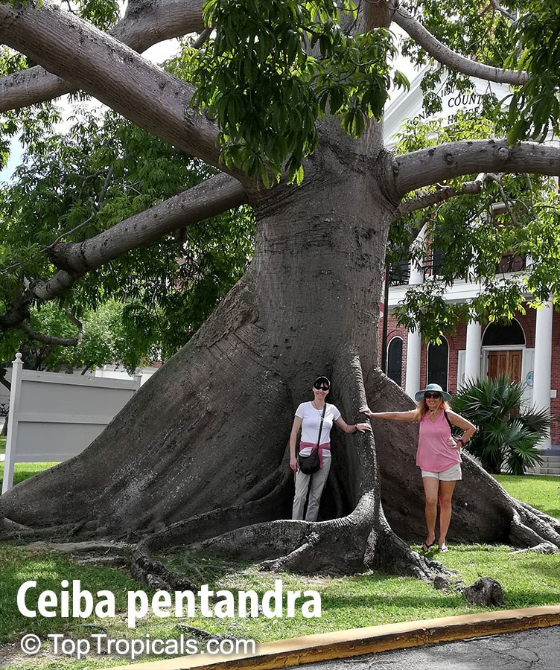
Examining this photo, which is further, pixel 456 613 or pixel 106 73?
pixel 106 73

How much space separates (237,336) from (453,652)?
4.55m

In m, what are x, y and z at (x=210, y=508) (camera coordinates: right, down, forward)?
(-0.66, 1.65, 7.95)

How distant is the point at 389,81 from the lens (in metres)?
5.79

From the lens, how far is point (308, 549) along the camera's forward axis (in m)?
6.68

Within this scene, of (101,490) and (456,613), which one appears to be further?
(101,490)

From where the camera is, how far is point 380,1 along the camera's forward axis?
8.66m

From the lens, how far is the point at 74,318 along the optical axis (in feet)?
59.5

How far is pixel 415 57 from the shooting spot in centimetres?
1478

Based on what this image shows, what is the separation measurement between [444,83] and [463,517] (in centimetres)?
965

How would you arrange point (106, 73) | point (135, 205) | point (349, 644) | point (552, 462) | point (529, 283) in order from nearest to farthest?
point (349, 644) < point (106, 73) < point (135, 205) < point (529, 283) < point (552, 462)

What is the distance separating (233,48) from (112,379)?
8128mm

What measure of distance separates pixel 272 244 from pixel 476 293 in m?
19.1

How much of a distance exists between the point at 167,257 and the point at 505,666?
33.5 ft

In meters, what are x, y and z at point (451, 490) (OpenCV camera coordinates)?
(1.70, 1.54, 8.27)

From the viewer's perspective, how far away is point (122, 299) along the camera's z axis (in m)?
14.8

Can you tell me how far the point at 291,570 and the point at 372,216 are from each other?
4.13 meters

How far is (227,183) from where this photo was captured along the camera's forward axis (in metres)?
9.62

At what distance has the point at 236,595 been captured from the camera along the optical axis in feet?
18.9

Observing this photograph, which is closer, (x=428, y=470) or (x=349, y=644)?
(x=349, y=644)

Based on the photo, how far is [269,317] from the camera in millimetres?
8734

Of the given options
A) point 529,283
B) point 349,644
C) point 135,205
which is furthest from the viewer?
point 529,283

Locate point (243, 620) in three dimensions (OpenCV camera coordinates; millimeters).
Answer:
(-223, 1767, 5176)
